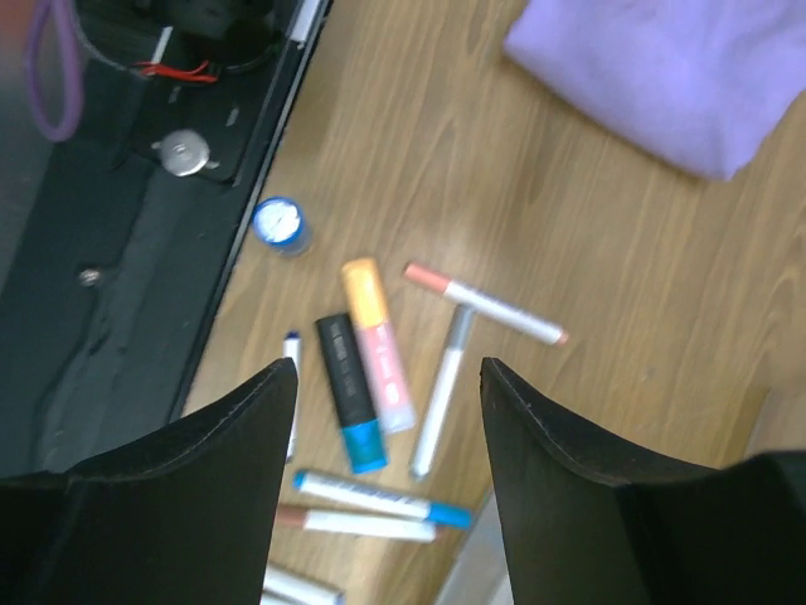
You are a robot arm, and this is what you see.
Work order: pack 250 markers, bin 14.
Relative to the gripper, how far over to the left or right is the point at (280,223)? A rough figure will do.

63 mm to the left

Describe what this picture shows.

Two dark gripper fingers reach over a wooden surface scattered with pens and markers, with a purple cloth at the top right and a dark tray-like object on the left.

Advance the TCP 300 mm along its approach direction: would it remain short of the point at (280,223)? Reply YES or NO.

NO

Side of the white pen at (437,392) with respect to the end effector: left or right?

right

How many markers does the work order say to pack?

250 markers

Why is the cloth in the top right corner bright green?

It isn't green; it's purple.

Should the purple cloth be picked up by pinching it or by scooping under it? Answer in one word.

Pinching

